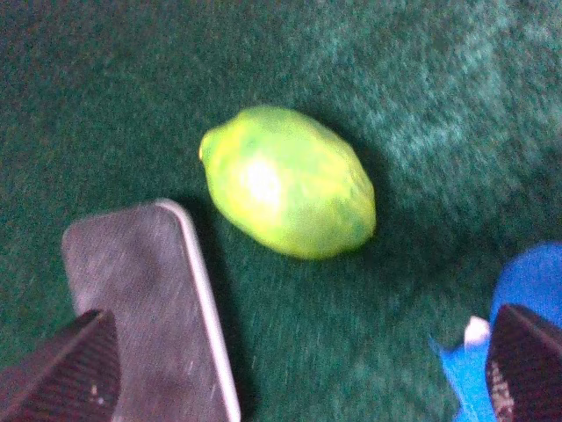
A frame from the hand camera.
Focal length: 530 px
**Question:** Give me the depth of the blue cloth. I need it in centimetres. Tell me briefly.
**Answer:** About 26.7 centimeters from the camera.

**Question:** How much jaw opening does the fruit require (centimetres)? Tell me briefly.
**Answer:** Looks like 5.9 centimeters.

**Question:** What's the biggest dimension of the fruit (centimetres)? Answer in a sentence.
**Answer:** It comes to about 8.8 centimeters.

